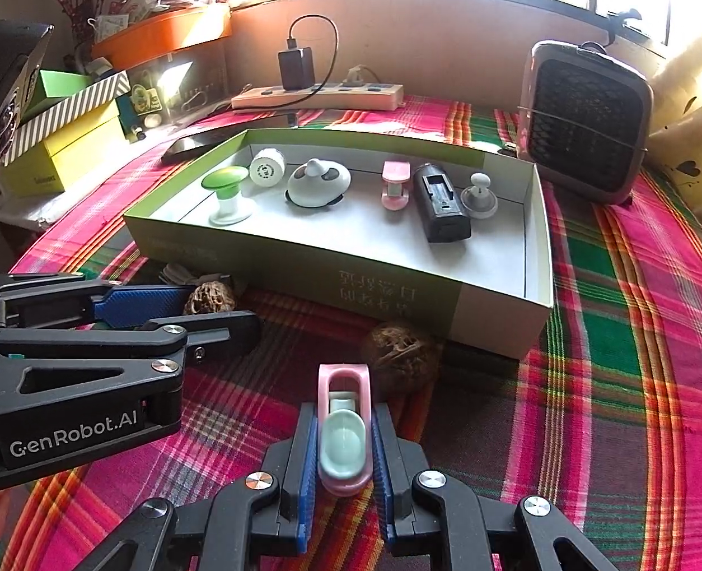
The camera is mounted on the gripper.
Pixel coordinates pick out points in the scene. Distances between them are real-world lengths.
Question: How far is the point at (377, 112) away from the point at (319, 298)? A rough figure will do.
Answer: Approx. 35 centimetres.

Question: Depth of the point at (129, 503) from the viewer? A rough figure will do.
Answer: Approx. 10 centimetres.

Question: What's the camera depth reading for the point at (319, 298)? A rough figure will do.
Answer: Approx. 16 centimetres.

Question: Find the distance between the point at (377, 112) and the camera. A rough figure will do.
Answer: Approx. 42 centimetres.

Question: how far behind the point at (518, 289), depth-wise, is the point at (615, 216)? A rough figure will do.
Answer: Approx. 6 centimetres.

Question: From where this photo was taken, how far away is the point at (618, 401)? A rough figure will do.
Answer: Approx. 12 centimetres.

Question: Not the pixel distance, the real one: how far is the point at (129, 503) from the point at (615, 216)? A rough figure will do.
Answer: Approx. 38 centimetres.

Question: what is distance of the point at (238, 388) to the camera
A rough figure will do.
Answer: Approx. 14 centimetres.

